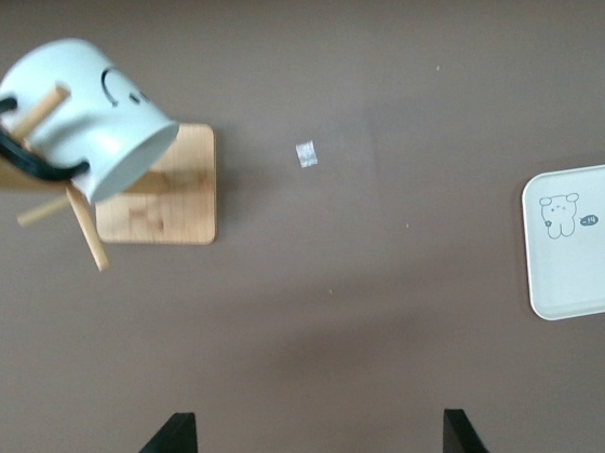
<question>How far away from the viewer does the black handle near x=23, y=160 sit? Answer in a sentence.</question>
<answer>The camera is 27.5 centimetres from the black handle near x=23, y=160.</answer>
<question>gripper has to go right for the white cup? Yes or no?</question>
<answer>No.</answer>
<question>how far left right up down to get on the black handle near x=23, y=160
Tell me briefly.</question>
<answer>Roughly 20.6 centimetres to the left and 12.0 centimetres up.</answer>
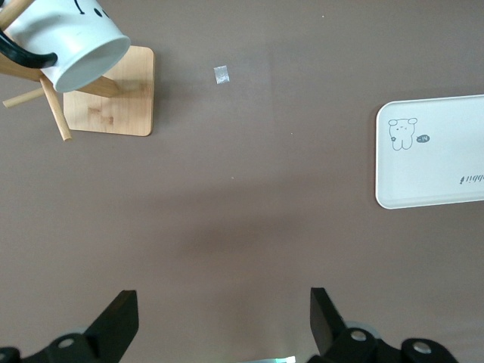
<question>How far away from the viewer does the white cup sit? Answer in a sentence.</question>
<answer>The camera is 26.8 centimetres from the white cup.</answer>
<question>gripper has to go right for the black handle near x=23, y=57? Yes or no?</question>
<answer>No.</answer>
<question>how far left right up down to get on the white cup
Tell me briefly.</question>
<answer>Roughly 14.7 centimetres to the left and 19.5 centimetres up.</answer>
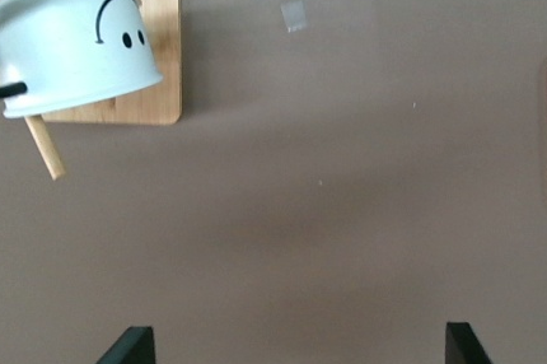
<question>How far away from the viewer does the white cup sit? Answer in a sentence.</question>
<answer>The camera is 27.2 centimetres from the white cup.</answer>
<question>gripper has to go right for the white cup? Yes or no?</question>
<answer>No.</answer>
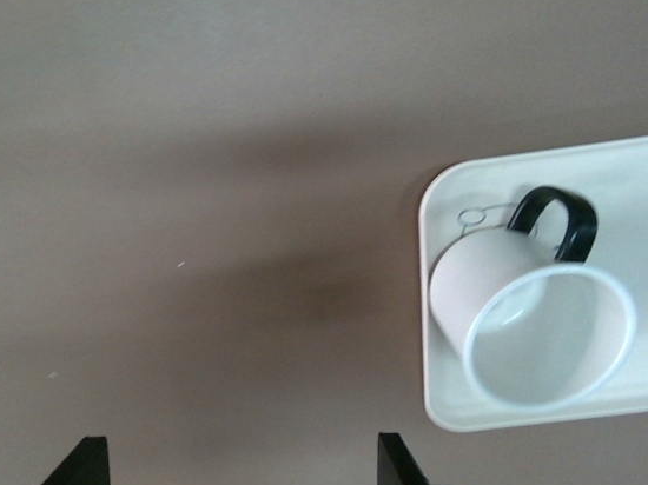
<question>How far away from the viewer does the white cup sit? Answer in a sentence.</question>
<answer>The camera is 34.7 centimetres from the white cup.</answer>
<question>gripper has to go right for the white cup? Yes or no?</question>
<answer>Yes.</answer>
